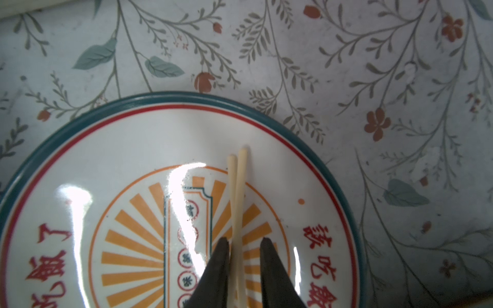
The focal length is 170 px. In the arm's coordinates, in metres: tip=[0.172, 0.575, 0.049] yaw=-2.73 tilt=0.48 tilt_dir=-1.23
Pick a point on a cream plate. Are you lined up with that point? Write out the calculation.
Cream plate: pixel (115, 214)
Spot straight below the gripper: (244, 237)
Error right in the picture ≈ -0.078 m
Error up in the picture ≈ 0.014 m
Picture right, in the arm's axes = (cos(yaw), sin(yaw)) = (cos(-2.73), sin(-2.73)) = (-0.916, -0.400)
Picture up, in the arm's axes = (-sin(yaw), cos(yaw)) = (0.400, -0.916)
Move = error right × picture right + error up × picture up = -0.078 × (-0.916, -0.400) + 0.014 × (0.400, -0.916) = (0.077, 0.018) m
Goal = tip + move = (0.172, 0.575) + (0.077, 0.018) = (0.249, 0.593) m
Length of the move = √(0.077² + 0.018²) = 0.079 m
Lined up (within 0.02 m)? 0.079 ≥ 0.02, so no
